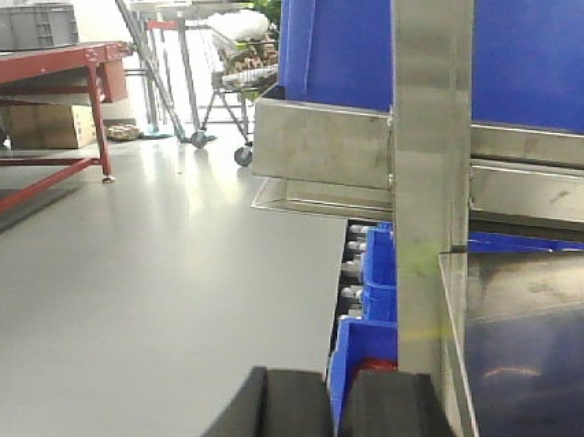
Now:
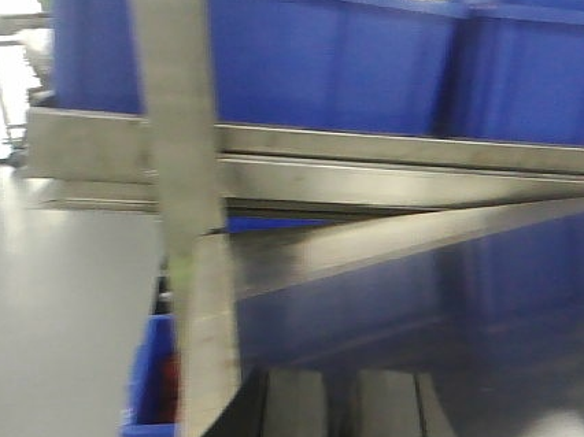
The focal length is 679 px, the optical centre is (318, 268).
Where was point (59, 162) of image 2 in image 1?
[288, 159]
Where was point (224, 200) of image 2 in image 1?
[468, 213]
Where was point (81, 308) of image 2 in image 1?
[255, 291]
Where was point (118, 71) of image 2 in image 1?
[355, 60]
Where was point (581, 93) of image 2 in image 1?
out of view
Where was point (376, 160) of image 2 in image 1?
out of view
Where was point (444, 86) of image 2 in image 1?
out of view
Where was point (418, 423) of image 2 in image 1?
on the gripper
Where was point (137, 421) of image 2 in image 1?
hidden
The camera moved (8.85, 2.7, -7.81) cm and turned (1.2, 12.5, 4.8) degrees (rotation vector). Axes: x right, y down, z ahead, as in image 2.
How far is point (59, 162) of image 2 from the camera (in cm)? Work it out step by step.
In image 1: (288, 159)
Lens distortion: small
Without the rotation = (288, 159) rotated by (-1.2, -12.5, -4.8) degrees = (127, 179)
Disparity in x = 127 − 59 = 68 px
Pixels from centre = 127 − 318 = -191 px
Depth = (focal length × move right − pixels from centre × move ahead) / disparity = (679 × 8.85 − (-191) × (-7.81)) / 68 = (6009.15 − 1491.71) / 68 = 4517.44 / 68 = 66.4 cm
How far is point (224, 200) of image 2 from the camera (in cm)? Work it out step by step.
In image 1: (468, 213)
Lens distortion: small
Without the rotation = (468, 213) rotated by (-1.2, -12.5, -4.8) degrees = (313, 222)
Disparity in x = 313 − 224 = 89 px
Pixels from centre = 313 − 318 = -5 px
Depth = (focal length × move right − pixels from centre × move ahead) / disparity = (679 × 8.85 − (-5) × (-7.81)) / 89 = (6009.15 − 39.05) / 89 = 5970.1 / 89 = 67.1 cm
